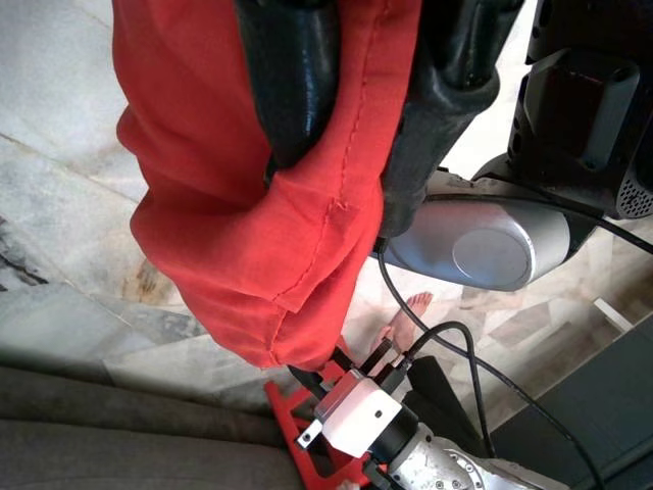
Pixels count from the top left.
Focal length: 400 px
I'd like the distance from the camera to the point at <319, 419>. I'd say 27.4 centimetres.
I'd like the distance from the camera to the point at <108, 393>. I'd say 101.9 centimetres.
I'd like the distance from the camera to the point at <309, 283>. I'd say 8.4 centimetres.
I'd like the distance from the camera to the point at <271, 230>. I'd say 7.3 centimetres.
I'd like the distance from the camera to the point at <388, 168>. I'd say 7.1 centimetres.
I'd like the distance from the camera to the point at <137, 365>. I'd say 114.6 centimetres.
